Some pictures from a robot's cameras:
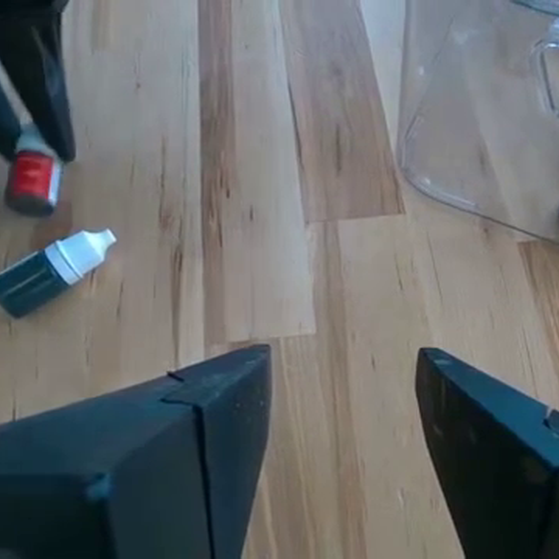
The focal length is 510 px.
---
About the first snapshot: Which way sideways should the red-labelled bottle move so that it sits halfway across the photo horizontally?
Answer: right
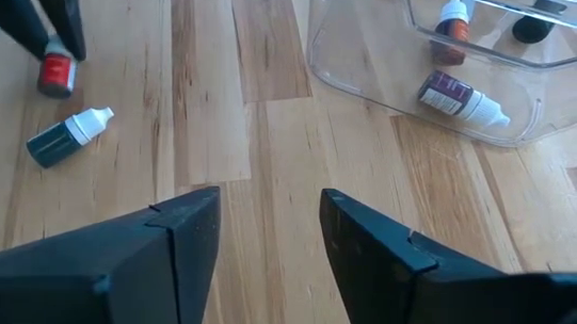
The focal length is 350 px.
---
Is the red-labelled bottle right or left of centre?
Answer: left
